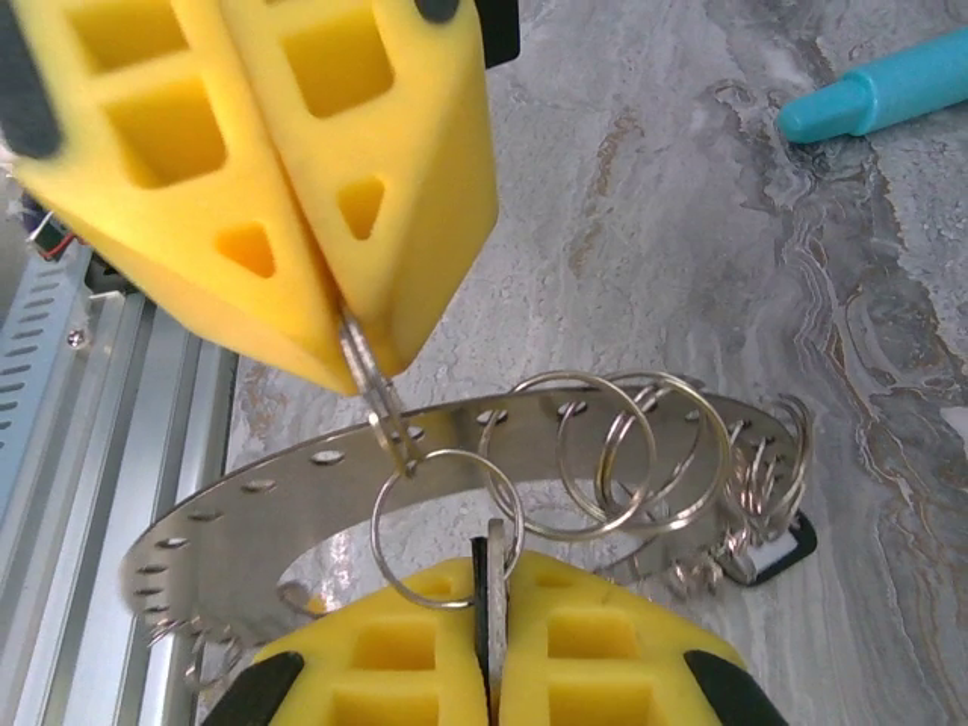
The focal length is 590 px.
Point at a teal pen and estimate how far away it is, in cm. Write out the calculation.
Location: (923, 79)
Endpoints: (868, 64), (890, 124)
Size in pixels = √((890 − 868)² + (124 − 64)²) = 64 px
Actual size ≈ 3.0 cm
Depth = focal length × actual size / size in pixels = 590 × 3.0 / 64 = 27.7 cm
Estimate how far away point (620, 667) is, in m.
0.061
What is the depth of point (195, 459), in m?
0.259
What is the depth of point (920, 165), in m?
0.281
